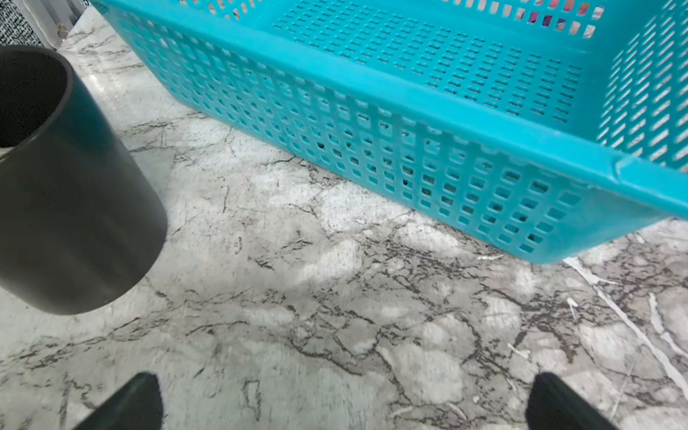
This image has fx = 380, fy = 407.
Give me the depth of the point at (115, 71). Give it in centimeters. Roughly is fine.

30

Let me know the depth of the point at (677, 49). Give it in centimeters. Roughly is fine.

19

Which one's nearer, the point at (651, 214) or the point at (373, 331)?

point at (651, 214)

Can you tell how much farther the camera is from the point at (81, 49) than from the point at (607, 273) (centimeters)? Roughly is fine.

12

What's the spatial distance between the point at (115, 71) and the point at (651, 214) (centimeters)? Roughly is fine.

36

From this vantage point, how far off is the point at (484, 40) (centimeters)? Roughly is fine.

31

